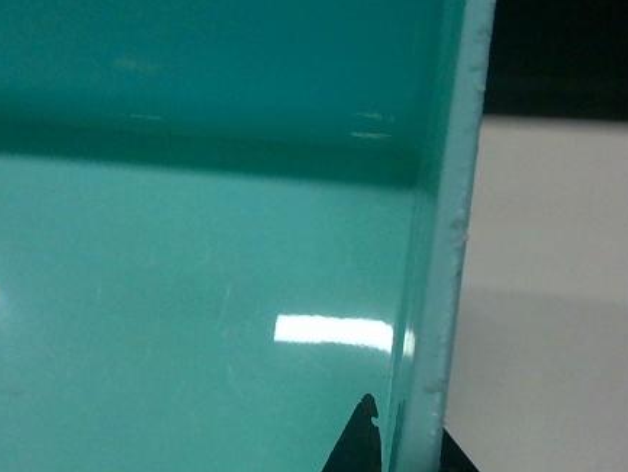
Question: Give me the depth of point (293, 227). In mm, please. No need to be exact.
Answer: 193

Question: Find which of point (116, 247) and point (569, 307) lies farther from the camera.
Answer: point (569, 307)

Question: Is distance camera to point (186, 265) smaller than 80 millimeters? Yes or no?
Answer: No

Question: From where this photo was taken, how far away is point (370, 337), in mm? No need to be exact.
Answer: 176

Question: In terms of distance to the camera, which is greater: point (347, 333) or point (580, 375)?
Answer: point (580, 375)

Question: Determine the distance from point (186, 265) to point (293, 227). In mm, please. No need to be exact.
Answer: 37

